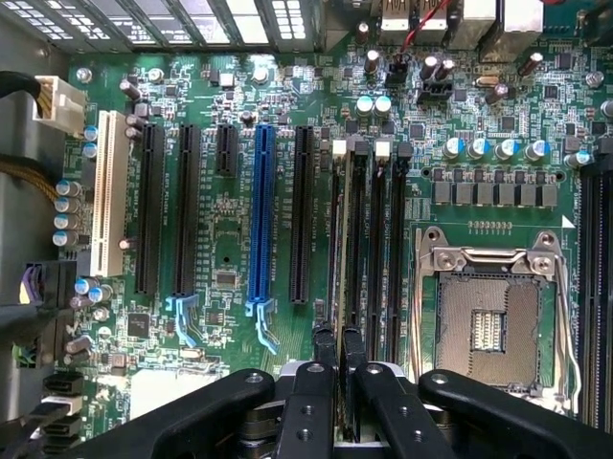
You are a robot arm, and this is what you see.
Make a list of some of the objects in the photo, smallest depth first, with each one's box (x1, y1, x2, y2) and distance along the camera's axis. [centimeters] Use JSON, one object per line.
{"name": "cylindrical capacitor", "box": [517, 53, 543, 77], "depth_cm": 17.9}
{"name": "cylindrical capacitor", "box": [564, 151, 592, 168], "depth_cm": 18.0}
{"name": "cylindrical capacitor", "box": [525, 140, 550, 162], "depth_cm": 18.1}
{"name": "cylindrical capacitor", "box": [495, 139, 518, 161], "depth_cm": 18.2}
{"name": "cylindrical capacitor", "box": [434, 59, 455, 80], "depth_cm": 18.2}
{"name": "cylindrical capacitor", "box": [420, 55, 439, 80], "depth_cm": 18.2}
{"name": "cylindrical capacitor", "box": [467, 138, 489, 160], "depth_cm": 18.4}
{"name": "cylindrical capacitor", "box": [443, 138, 465, 160], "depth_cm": 18.5}
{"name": "cylindrical capacitor", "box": [364, 50, 380, 75], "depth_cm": 18.6}
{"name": "cylindrical capacitor", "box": [374, 96, 392, 118], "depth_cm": 18.6}
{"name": "cylindrical capacitor", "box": [355, 96, 374, 117], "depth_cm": 18.8}
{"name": "white PCI slot", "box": [90, 111, 129, 276], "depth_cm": 19.1}
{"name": "black PCIe slot", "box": [289, 126, 314, 304], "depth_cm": 19.3}
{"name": "black PCIe slot", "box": [173, 124, 201, 296], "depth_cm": 19.5}
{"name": "cylindrical capacitor", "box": [119, 79, 142, 100], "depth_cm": 19.5}
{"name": "black PCIe slot", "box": [135, 124, 165, 295], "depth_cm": 19.7}
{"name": "cylindrical capacitor", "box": [53, 230, 79, 247], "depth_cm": 19.9}
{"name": "cylindrical capacitor", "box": [65, 335, 93, 354], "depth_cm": 19.9}
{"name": "cylindrical capacitor", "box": [54, 213, 79, 230], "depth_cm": 19.9}
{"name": "cylindrical capacitor", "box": [54, 197, 80, 213], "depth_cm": 20.0}

